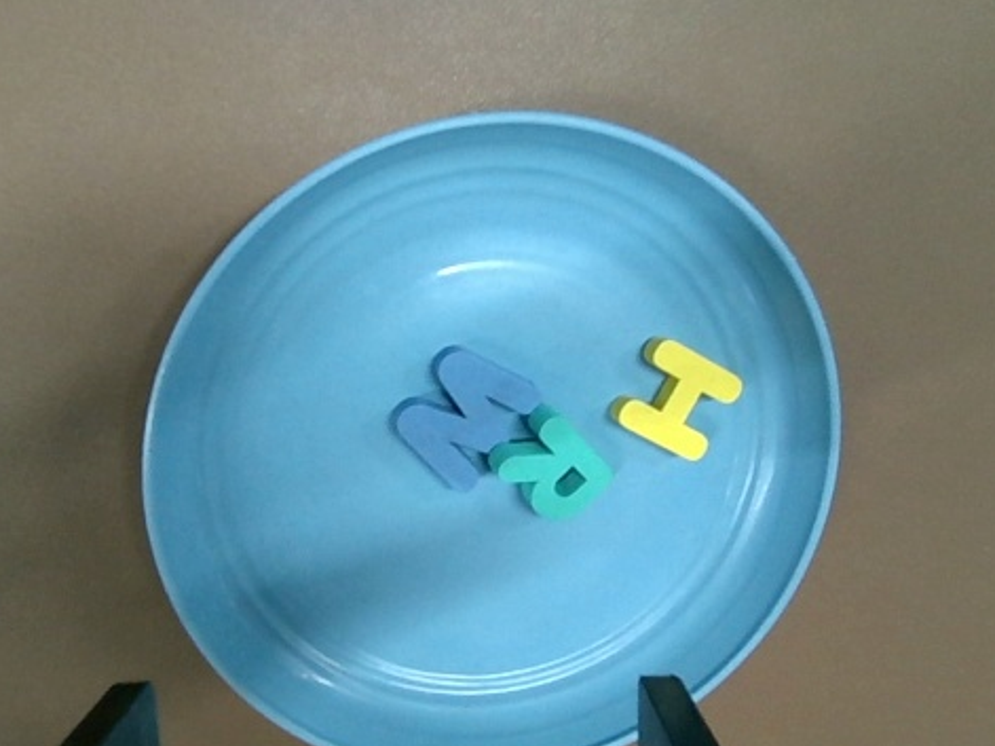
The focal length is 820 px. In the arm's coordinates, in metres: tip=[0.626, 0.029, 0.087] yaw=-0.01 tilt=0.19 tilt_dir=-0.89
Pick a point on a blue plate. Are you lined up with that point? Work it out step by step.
Blue plate: at (176, 495)
Going straight down, the gripper lands at: (380, 515)
Error right in the image ≈ -0.055 m
Error up in the image ≈ 0.016 m
Image right, in the arm's axes = (cos(yaw), sin(yaw)) = (cos(-0.01), sin(-0.01)) = (1.000, -0.010)
Image up, in the arm's axes = (-sin(yaw), cos(yaw)) = (0.010, 1.000)
Move = error right × image right + error up × image up = -0.055 × (1.000, -0.010) + 0.016 × (0.010, 1.000) = (-0.055, 0.017) m
New position = tip + move = (0.626, 0.029) + (-0.055, 0.017) = (0.571, 0.046) m
Distance to move = √((-0.055)² + 0.017²) = 0.058 m
Lined up (within 0.02 m)? 0.058 ≥ 0.02, so no
